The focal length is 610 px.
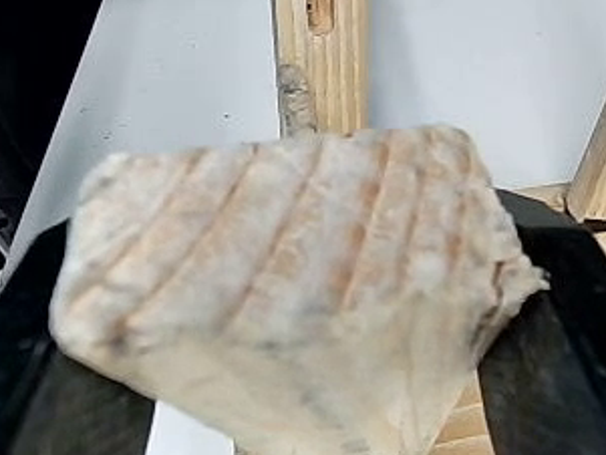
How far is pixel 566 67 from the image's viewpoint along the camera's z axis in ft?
1.277

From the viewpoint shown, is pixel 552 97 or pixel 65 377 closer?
pixel 65 377

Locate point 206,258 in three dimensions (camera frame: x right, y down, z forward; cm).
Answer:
(-1.0, 0.3, 6.4)

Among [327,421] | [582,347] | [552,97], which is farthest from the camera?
[552,97]

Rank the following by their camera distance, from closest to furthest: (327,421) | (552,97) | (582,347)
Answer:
(582,347)
(327,421)
(552,97)

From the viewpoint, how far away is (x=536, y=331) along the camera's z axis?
0.065 m

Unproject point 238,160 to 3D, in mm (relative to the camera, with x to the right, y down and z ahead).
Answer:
(-8, -8, 72)

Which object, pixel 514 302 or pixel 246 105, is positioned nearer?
pixel 514 302

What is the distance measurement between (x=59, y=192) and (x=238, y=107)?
0.397 feet

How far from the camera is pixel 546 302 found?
0.063 meters

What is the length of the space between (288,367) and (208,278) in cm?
1.3

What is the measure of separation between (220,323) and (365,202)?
2.1 cm

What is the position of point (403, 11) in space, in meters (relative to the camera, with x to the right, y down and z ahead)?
(0.074, -0.160, 0.441)

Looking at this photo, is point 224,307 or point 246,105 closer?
point 224,307

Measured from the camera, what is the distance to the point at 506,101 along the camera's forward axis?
0.375 metres

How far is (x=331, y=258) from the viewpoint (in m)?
0.063

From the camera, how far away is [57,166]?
373 mm

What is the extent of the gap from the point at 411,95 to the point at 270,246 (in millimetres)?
342

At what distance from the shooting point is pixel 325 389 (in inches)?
2.86

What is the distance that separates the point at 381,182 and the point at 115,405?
39 millimetres

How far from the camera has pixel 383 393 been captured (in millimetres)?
77

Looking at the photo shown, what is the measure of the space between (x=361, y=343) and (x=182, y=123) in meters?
0.342

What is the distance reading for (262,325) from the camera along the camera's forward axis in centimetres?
6.0
